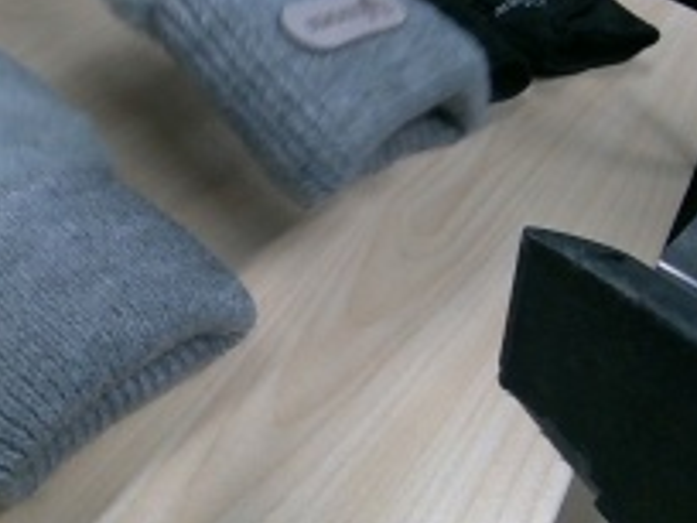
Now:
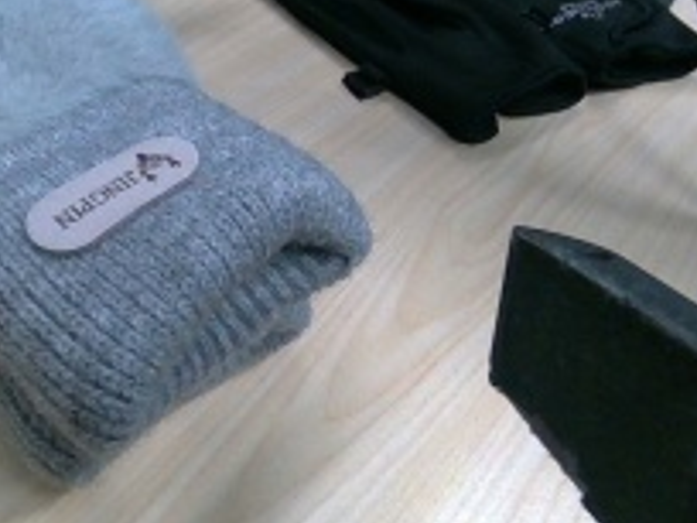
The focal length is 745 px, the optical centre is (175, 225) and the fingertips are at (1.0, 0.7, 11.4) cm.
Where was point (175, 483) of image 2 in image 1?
[123, 494]
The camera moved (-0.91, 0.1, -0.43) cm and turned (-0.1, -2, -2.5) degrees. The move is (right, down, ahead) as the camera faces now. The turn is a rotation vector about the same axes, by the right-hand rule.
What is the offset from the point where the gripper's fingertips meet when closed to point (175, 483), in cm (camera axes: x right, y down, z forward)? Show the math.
Match in image 1: (123, 494)
Lens distortion: small
Corrected for the turn = (123, 494) rotated by (0.1, 2, 2.5) degrees = (137, 490)
Shift in x = 137 - 175 = -38 px
Pixels from centre = 137 - 175 = -38 px
Depth = (focal length · move right - pixels from centre · move ahead) / shift = (745 · (-0.91) - (-38) · (-0.43)) / (-38) = (-677.95 - 16.34) / (-38) = -694.29 / (-38) = 18.3 cm
Right of the camera = (x - centre x) · depth / focal length = (175 - 175) · 18.3 / 745 = 0.0 cm
Down from the camera = (y - centre y) · depth / focal length = (483 - 225) · 18.3 / 745 = 6.3 cm
Offset = (right, down, depth) - fingertips = (0.0, 6.3, 18.3) - (1.0, 0.7, 11.4) = (-1.0, 5.6, 6.9) cm
Between the fingers? no
